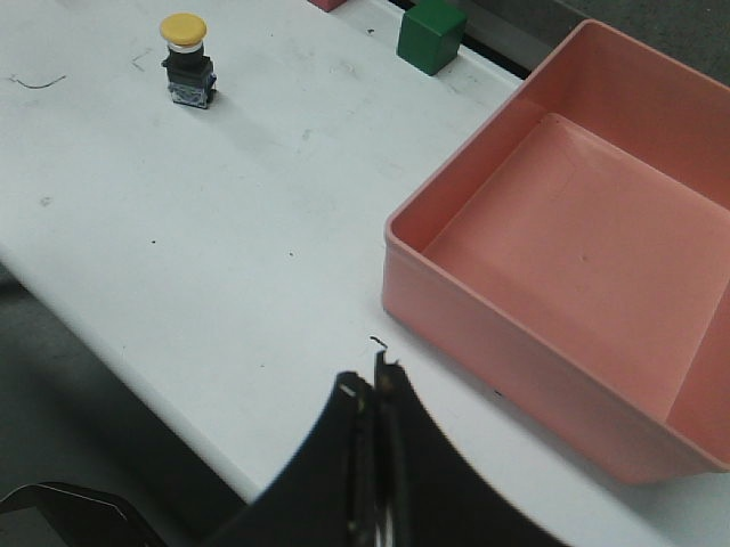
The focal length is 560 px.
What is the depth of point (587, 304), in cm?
45.8
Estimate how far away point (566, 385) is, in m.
0.34
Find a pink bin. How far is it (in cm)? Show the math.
Pixel: (559, 256)
Endpoints: (556, 49), (556, 432)
Span in the image = 432 - 49 = 383 px
Actual span ~ 30.6 cm
Depth = focal length * actual span / span in the image = 560 * 30.6 / 383 = 44.7 cm
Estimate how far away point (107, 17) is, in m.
0.58
